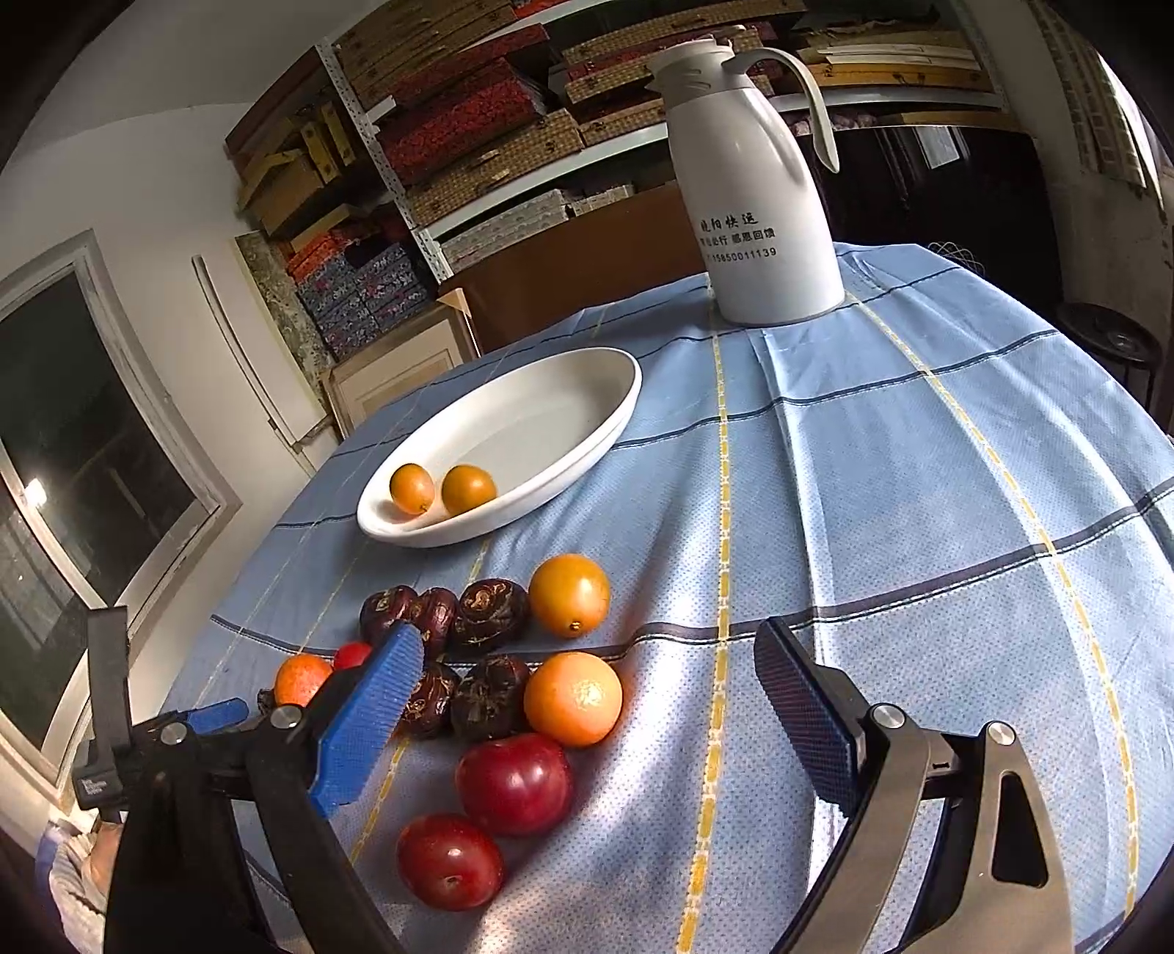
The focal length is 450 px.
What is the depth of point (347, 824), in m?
0.156
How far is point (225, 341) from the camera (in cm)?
107.2
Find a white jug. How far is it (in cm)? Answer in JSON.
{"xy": [756, 213], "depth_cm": 32.0}
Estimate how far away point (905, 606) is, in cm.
14.3
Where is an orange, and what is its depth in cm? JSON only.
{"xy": [574, 699], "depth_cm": 14.8}
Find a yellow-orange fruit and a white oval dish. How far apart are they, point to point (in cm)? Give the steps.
Yellow-orange fruit: pixel (569, 595), depth: about 19.0 cm
White oval dish: pixel (558, 412), depth: about 40.0 cm
Offset across the image: about 12.1 cm
Depth offset = 40.0 - 19.0 = 21.0 cm
Distance = sqrt(offset across the image^2 + depth offset^2) = sqrt(12.1^2 + 21.0^2) = 24.2 cm
